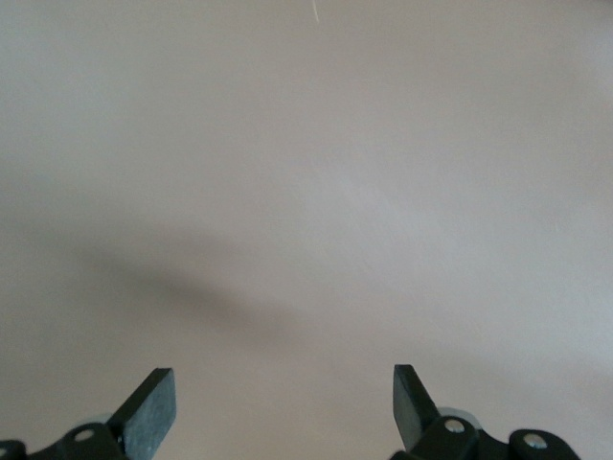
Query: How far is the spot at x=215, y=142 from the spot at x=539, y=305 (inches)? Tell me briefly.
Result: About 14.3 inches, straight-line.
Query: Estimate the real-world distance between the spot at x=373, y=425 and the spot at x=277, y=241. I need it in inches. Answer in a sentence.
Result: My estimate is 8.2 inches.
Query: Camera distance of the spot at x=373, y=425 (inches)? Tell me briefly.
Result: Roughly 14.5 inches.
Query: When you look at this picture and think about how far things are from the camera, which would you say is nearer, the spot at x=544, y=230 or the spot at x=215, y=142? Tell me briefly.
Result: The spot at x=215, y=142.
